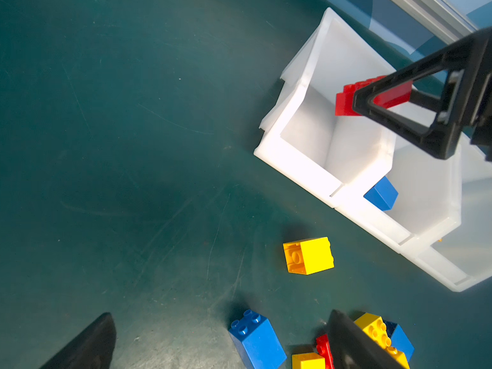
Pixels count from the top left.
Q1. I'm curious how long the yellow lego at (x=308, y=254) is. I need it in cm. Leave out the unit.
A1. 4.9

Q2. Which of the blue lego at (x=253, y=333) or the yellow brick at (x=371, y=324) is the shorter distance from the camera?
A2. blue lego

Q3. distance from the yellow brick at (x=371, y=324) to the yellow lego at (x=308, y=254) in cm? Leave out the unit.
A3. 12.1

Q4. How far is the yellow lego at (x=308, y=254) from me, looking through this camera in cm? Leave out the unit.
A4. 22.5

